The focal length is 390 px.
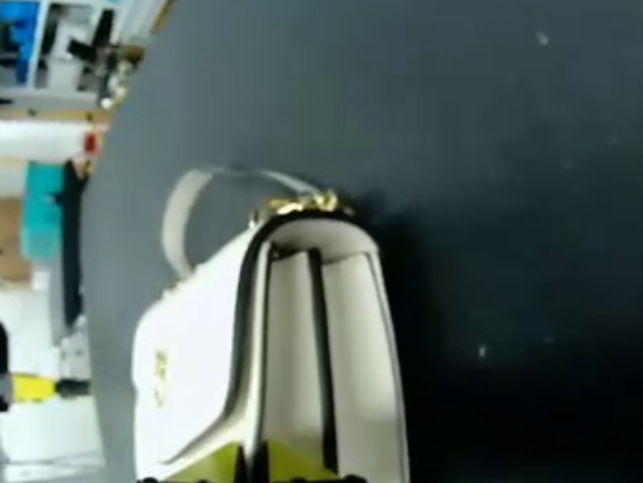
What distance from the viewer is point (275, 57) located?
22.0 centimetres

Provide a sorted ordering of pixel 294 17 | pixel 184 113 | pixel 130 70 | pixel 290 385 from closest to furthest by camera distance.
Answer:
pixel 290 385 → pixel 294 17 → pixel 184 113 → pixel 130 70

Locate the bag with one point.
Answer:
[193, 372]

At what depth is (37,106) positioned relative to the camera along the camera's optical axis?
2641 millimetres

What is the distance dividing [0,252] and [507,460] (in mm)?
1831

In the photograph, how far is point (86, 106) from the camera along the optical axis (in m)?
2.992

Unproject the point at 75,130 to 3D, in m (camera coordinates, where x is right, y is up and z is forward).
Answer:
(-2.192, 1.118, 2.957)

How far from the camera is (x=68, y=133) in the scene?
2944mm

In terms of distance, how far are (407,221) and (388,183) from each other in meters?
0.018

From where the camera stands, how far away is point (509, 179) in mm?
118

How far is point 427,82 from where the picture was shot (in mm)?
142

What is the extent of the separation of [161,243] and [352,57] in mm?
260

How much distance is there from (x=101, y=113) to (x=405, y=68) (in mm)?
3741

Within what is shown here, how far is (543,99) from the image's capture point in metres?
0.107

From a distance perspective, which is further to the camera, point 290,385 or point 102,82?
point 102,82

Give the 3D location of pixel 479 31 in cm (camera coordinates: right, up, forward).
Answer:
(6.3, 8.0, 12.3)

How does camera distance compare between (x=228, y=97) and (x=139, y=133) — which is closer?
(x=228, y=97)

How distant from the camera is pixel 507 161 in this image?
0.389 ft
